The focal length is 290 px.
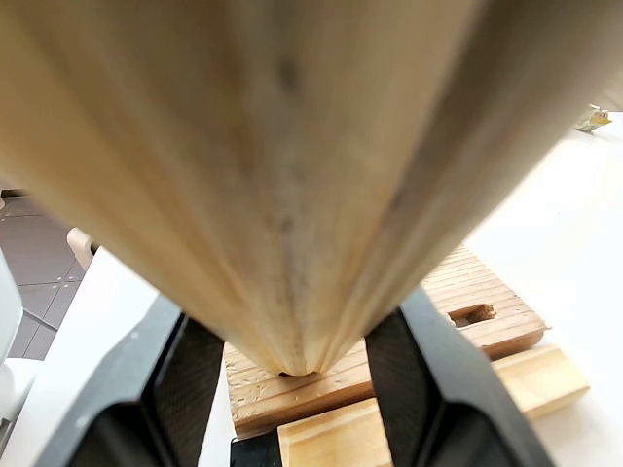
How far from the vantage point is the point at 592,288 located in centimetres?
27.6

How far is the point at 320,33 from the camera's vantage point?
0.103 feet

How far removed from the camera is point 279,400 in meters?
0.158

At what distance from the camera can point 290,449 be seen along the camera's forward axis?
6.00 inches

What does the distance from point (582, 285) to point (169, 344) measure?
14.26 inches

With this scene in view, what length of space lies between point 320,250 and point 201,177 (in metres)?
0.022

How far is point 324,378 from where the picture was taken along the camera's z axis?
16.6cm

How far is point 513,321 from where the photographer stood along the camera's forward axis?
8.27 inches

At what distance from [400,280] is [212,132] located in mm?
45

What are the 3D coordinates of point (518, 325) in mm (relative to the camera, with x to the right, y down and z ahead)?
(149, 53, 208)

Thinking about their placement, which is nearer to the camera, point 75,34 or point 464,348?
point 75,34

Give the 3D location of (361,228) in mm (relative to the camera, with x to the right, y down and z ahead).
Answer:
(9, -4, 49)

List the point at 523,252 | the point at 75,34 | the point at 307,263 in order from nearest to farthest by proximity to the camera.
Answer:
the point at 75,34
the point at 307,263
the point at 523,252

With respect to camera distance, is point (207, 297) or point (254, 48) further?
point (207, 297)

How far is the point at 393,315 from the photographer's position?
70 millimetres

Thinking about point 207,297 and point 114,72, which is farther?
point 207,297

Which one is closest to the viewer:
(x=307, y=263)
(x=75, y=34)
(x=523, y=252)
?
(x=75, y=34)

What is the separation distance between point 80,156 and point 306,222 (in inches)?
1.24

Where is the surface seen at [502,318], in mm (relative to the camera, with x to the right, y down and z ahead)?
(141, 49, 212)

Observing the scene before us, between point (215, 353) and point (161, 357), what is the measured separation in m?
0.024

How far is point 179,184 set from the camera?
4.2 centimetres

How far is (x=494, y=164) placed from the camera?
4.3 centimetres
